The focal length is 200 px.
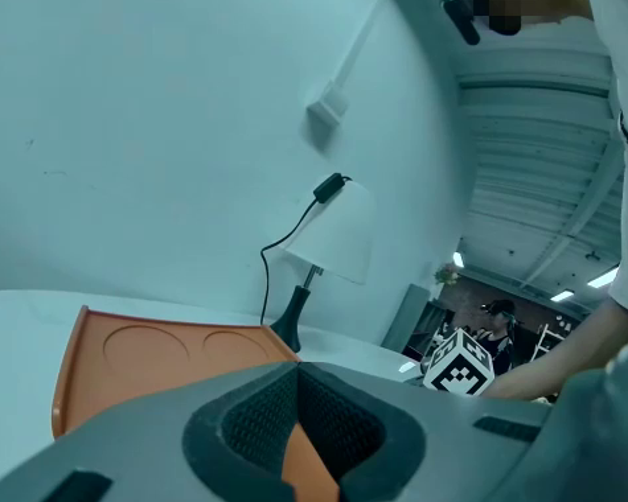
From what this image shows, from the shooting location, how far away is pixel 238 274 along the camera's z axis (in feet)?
1.44

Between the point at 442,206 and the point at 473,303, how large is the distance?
17.237 ft

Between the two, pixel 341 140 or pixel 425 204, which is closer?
pixel 341 140

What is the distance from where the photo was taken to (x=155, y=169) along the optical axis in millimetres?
280

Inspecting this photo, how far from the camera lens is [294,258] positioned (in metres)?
0.54

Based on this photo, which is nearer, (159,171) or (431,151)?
(159,171)

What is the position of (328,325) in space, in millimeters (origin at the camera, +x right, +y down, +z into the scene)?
(58, 280, 720)

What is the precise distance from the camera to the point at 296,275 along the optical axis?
55.6 centimetres

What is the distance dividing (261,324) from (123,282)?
0.30 m

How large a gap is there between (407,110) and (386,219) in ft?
1.57

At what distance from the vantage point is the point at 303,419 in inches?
3.32

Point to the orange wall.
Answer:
(314, 489)

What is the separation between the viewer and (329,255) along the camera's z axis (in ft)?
1.07

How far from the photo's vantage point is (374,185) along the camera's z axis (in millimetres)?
682

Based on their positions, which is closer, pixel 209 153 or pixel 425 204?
pixel 209 153

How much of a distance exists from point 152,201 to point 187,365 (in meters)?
0.30

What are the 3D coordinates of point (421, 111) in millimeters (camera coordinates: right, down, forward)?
(508, -653, 790)

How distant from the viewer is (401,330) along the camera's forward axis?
1093mm
